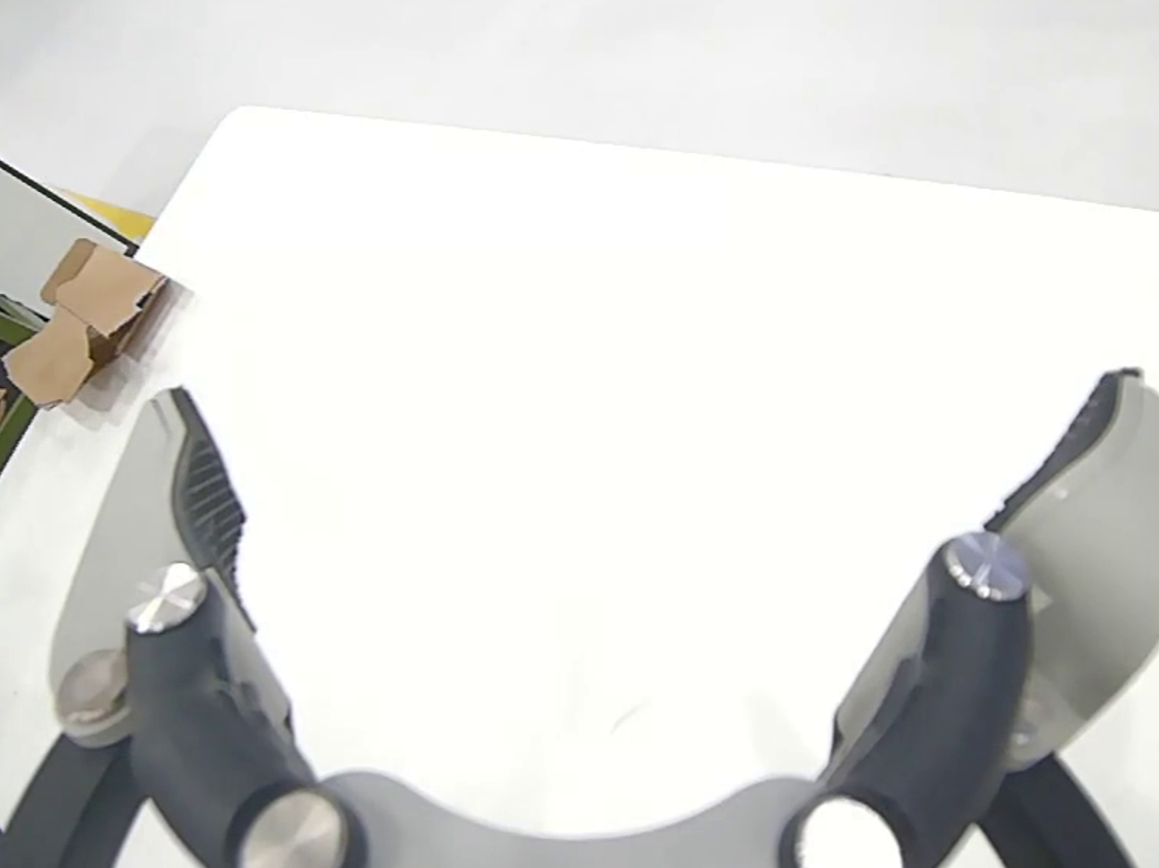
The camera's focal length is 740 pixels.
camera to the cardboard @ (x=102, y=291) distance pls
25.1 in
wondering how long the cardboard @ (x=102, y=291) is
6.1 in
